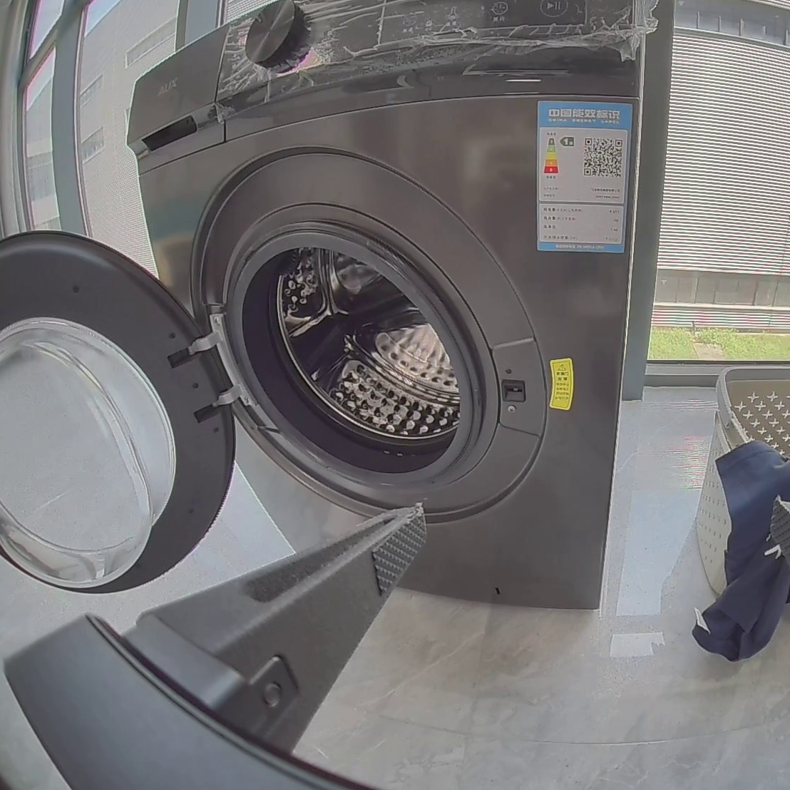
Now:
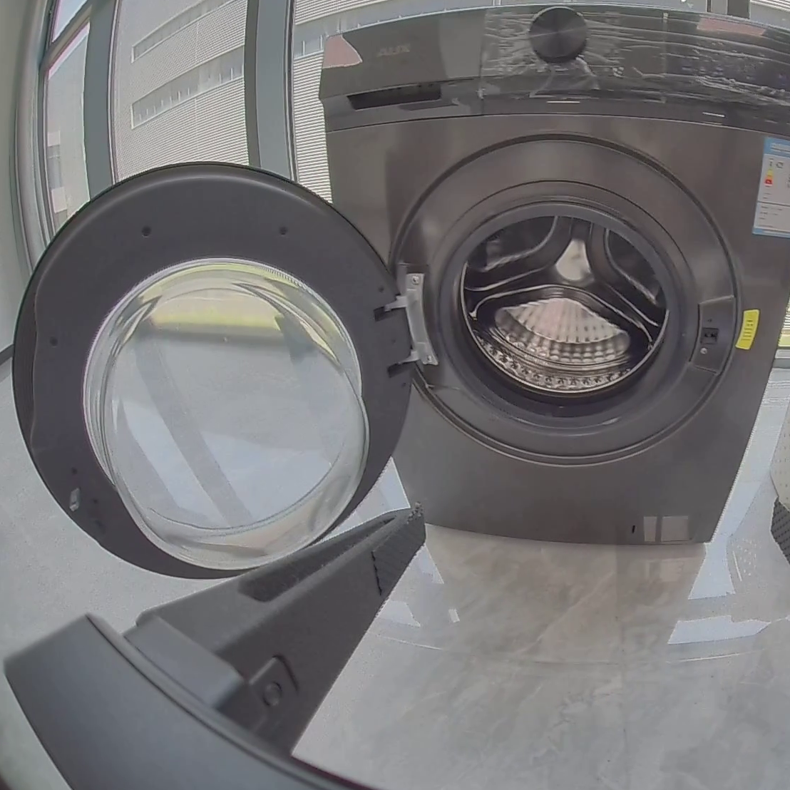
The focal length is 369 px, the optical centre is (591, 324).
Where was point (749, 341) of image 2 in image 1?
[566, 399]
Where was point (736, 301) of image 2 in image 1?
[536, 347]
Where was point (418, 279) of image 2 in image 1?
[219, 320]
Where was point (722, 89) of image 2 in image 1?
[453, 44]
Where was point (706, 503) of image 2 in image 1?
[576, 573]
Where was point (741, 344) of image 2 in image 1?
[557, 402]
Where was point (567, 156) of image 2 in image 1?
[304, 174]
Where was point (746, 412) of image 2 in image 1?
[592, 483]
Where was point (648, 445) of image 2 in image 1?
[479, 510]
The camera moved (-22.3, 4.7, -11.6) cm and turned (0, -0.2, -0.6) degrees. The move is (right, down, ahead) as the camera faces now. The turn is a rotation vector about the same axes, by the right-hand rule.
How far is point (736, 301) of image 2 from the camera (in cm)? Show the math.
Match in image 1: (536, 347)
Lens distortion: small
Without the rotation = (536, 347) rotated by (0, 0.2, 0.6) degrees = (537, 346)
Shift in x = 537 - 736 = -199 px
Pixels from centre = 537 - 591 = -54 px
Depth = (focal length * move right - pixels from centre * move ahead) / shift = (369 * (-22.3) - (-54) * (-11.6)) / (-199) = (-8228.7 - 626.4) / (-199) = -8855.1 / (-199) = 44.5 cm
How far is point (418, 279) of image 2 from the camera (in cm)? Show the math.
Match in image 1: (219, 320)
Lens distortion: too large to triangulate
Depth by eye ~ 44.1 cm
